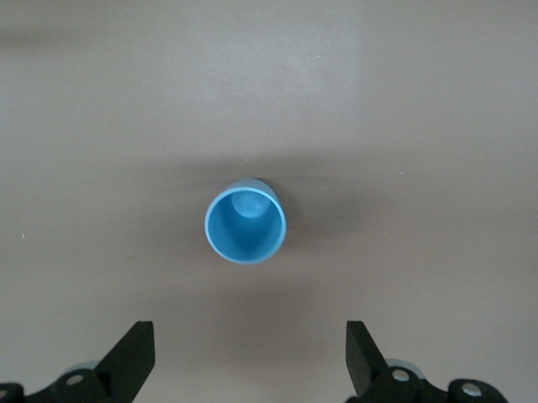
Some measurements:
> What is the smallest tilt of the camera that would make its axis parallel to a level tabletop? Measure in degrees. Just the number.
74
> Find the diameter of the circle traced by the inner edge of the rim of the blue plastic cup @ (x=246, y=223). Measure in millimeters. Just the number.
74
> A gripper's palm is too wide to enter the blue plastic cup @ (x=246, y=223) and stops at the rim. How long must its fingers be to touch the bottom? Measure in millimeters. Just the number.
103
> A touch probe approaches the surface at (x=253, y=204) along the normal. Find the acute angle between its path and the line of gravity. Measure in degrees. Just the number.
1
